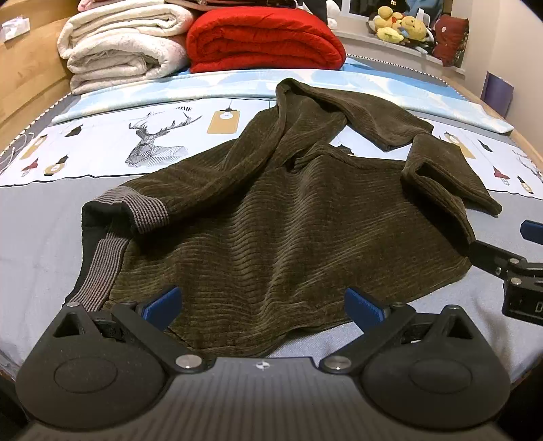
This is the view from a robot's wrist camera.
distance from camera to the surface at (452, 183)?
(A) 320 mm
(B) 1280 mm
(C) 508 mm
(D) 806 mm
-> (A) 320 mm
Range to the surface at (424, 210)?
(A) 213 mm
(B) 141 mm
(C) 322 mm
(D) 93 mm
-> (C) 322 mm
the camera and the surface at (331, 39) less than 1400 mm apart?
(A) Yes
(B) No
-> (A) Yes
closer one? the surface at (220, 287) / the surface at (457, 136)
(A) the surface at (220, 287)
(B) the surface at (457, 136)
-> (A) the surface at (220, 287)
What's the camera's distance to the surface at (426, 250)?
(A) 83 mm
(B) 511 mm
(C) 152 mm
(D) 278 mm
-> (D) 278 mm
